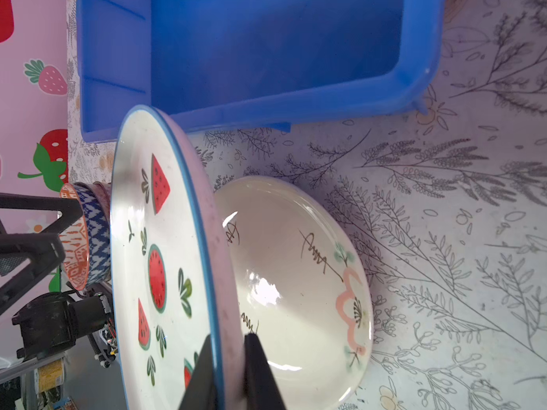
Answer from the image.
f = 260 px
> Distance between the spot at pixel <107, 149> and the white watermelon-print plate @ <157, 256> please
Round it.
42 centimeters
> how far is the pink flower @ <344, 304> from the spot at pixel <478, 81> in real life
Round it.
16 centimeters
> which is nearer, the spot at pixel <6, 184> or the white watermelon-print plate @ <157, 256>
the white watermelon-print plate @ <157, 256>
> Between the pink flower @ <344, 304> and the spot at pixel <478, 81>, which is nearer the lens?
the spot at pixel <478, 81>
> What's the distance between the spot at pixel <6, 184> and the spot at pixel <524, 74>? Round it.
86 centimeters
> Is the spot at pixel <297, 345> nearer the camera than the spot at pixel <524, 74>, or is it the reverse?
the spot at pixel <524, 74>
